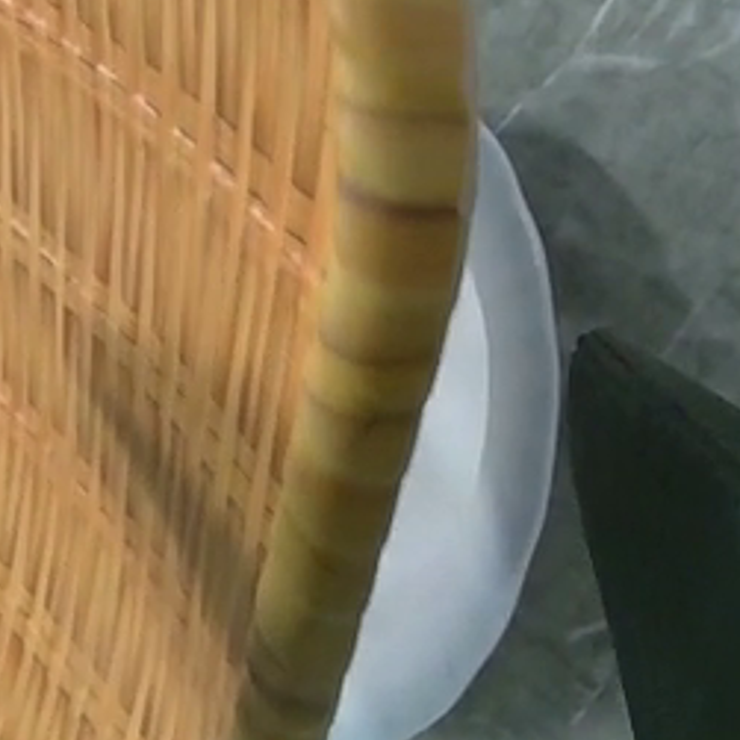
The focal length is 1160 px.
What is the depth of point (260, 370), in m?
0.115
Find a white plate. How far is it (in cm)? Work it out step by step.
Location: (476, 493)
Endpoints: (409, 739), (536, 233)
Apparent size = √((536 − 409)² + (739 − 233)²) = 522 px
Physical size ≈ 11.8 cm
Depth = focal length × physical size ÷ apparent size = 1160 × 11.8 ÷ 522 = 26.2 cm
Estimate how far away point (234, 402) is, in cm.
12.0
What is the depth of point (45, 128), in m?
0.140
